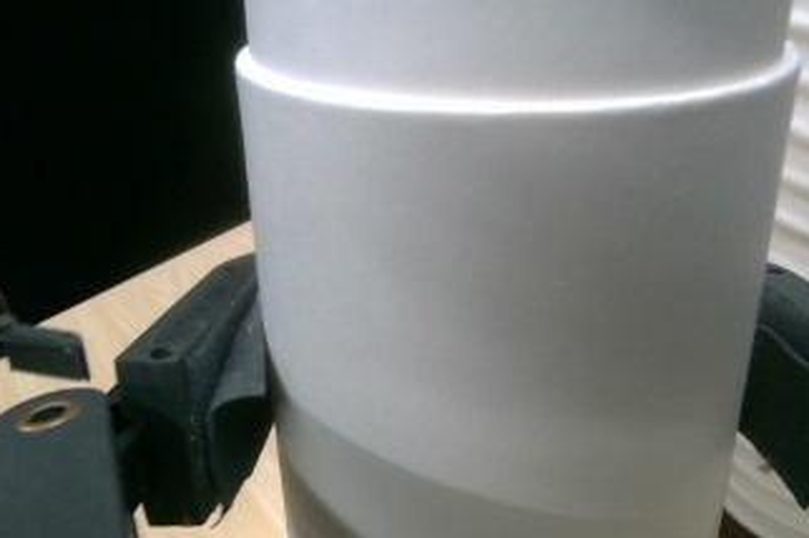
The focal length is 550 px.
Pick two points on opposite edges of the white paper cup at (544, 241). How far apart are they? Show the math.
Actual size ≈ 5.6 cm
Edges: (257, 241), (767, 241)
Apparent size = 767 - 257 = 510 px
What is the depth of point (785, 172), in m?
0.160
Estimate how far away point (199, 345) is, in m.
0.066
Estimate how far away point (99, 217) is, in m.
0.755
